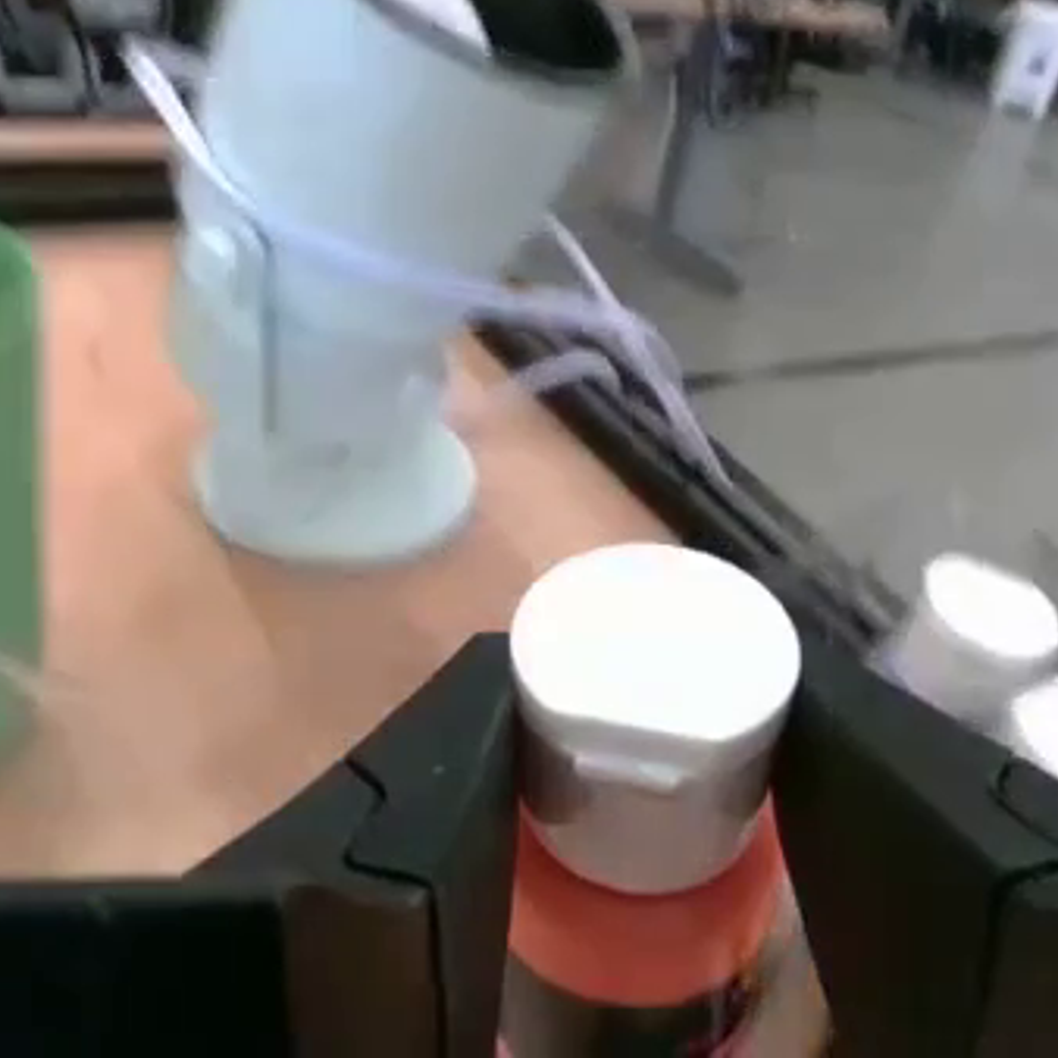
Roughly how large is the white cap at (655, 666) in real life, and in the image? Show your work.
Real size ≈ 3.2 cm
Endpoints: (655, 546), (655, 890)
Size in the image = 890 − 546 = 344 px
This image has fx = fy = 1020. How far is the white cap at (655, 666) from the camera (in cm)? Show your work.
Distance = focal length × real size ÷ size in the image = 1020 × 3.2 ÷ 344 = 9.5 cm
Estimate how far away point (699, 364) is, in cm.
249.3
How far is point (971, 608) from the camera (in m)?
0.204
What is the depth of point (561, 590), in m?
0.098
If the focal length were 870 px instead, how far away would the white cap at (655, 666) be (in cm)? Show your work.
Distance = focal length × real size ÷ size in the image = 870 × 3.2 ÷ 344 = 8.1 cm
